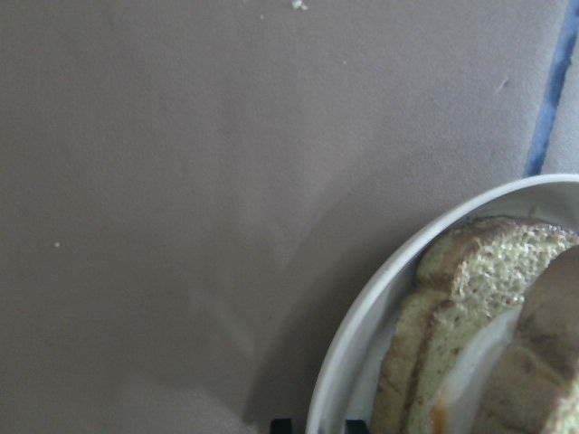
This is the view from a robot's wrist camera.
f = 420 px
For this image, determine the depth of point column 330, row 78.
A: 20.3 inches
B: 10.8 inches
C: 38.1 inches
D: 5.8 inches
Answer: D
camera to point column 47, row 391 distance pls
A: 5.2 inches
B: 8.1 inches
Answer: A
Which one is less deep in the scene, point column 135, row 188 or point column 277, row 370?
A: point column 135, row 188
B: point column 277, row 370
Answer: A
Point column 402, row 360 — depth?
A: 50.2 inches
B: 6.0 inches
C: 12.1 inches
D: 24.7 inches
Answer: B
